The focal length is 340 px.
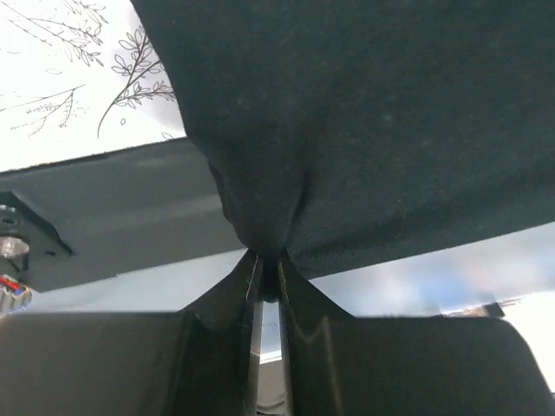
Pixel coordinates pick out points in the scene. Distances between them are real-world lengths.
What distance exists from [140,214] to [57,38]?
4.56 inches

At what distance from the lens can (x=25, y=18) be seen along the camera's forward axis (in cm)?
12.0

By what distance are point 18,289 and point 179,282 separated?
116mm

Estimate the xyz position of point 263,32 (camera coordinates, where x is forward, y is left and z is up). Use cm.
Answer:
(14.3, 0.3, 7.5)

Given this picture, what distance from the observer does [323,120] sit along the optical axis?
177 millimetres

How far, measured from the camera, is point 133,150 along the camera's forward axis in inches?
6.96

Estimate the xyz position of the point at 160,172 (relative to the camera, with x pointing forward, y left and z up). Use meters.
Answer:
(0.193, 0.062, 0.022)

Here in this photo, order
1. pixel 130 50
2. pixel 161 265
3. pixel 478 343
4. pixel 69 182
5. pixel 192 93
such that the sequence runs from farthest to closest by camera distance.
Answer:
pixel 161 265, pixel 69 182, pixel 192 93, pixel 130 50, pixel 478 343

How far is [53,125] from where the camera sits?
15.6 cm

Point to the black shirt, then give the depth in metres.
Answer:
(364, 121), 0.183 metres

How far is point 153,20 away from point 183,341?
132 mm

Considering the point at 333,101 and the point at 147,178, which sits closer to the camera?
the point at 333,101

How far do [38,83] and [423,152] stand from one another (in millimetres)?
196

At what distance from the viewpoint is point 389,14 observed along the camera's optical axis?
148 millimetres

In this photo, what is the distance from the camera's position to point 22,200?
0.191 meters

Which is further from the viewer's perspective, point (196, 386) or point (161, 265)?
point (161, 265)

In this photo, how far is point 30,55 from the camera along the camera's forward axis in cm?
13.0

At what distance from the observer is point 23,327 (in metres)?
0.035
